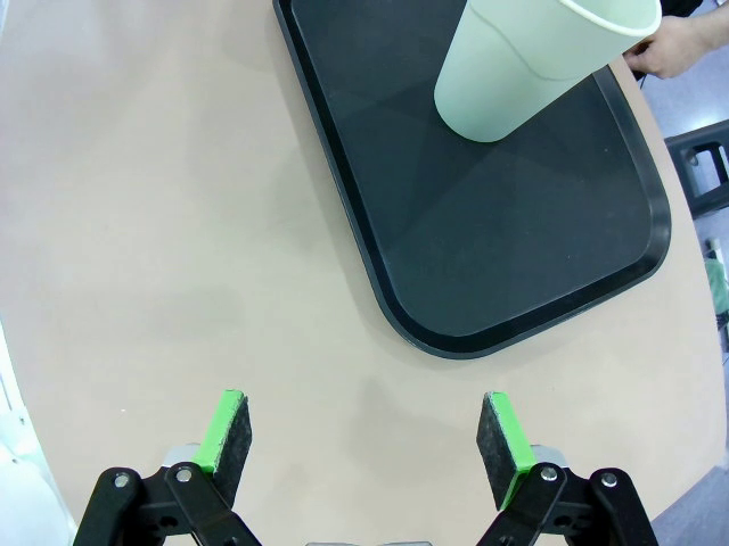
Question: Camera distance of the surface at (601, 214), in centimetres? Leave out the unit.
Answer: 28.9

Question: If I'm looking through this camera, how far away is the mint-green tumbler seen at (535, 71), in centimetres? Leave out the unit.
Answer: 17.0

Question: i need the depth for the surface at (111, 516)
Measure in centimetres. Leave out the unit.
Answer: 6.8

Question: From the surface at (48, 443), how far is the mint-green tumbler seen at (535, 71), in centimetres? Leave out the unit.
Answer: 41.2

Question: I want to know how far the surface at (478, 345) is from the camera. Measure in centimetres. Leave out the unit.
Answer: 26.6

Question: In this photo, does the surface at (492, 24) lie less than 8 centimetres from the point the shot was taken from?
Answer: no

